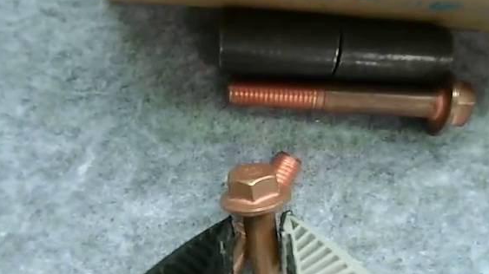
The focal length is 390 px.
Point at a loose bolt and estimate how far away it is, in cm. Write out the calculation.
Location: (351, 101)
Edges: (258, 106), (472, 107)
Span in the image = sqrt((472 - 258)^2 + (107 - 106)^2) = 214 px
Real span: about 6.5 cm
Distance = focal length * real span / span in the image = 390 * 6.5 / 214 = 11.8 cm
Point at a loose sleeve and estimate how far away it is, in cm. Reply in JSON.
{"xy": [333, 46], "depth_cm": 11.2}
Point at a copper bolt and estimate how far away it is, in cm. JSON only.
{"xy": [261, 259], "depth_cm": 12.1}
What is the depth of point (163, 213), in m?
0.130
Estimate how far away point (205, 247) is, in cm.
11.1
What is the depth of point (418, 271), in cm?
14.1
